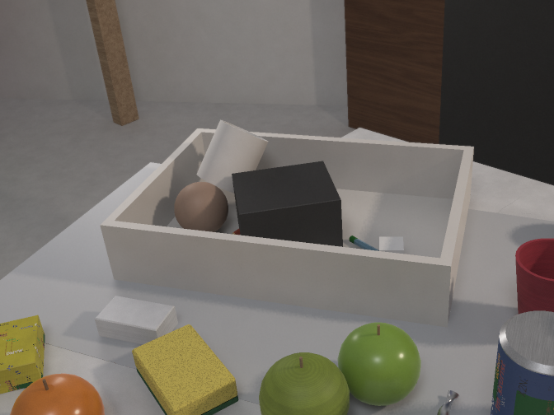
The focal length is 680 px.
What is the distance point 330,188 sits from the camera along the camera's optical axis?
0.78 m

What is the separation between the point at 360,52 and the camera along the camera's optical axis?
9.448 ft

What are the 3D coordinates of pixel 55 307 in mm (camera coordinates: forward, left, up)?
(753, 244, -111)

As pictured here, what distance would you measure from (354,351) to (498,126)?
772mm

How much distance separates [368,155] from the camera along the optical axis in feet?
2.89

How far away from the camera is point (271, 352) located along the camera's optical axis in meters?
0.66

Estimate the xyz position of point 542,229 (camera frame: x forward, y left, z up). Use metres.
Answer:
(0.802, -0.318, -0.026)

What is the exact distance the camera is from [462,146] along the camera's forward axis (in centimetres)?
84.1

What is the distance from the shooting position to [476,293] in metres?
0.71

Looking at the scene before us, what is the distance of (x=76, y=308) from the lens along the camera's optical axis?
748mm

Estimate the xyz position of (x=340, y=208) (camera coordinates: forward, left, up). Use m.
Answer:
(0.759, -0.071, -0.001)

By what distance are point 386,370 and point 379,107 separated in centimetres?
247.4

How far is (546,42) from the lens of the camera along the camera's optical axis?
1081mm

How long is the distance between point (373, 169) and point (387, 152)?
0.104 ft

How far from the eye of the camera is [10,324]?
68.8 centimetres

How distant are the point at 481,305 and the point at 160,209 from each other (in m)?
0.41

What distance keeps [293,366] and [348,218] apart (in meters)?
0.34

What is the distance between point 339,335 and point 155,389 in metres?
0.19
